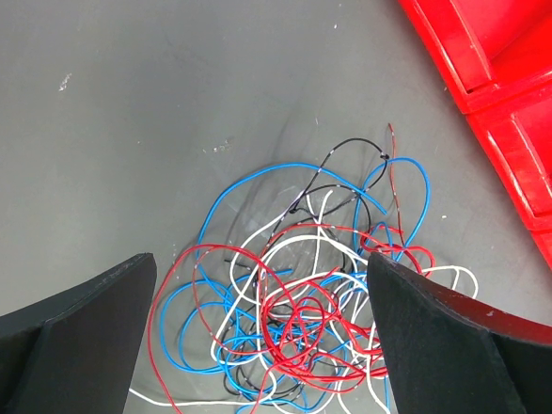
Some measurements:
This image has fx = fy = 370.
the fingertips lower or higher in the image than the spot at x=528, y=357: Higher.
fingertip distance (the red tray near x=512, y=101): 226 mm.
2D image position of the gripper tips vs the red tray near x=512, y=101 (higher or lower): Lower.
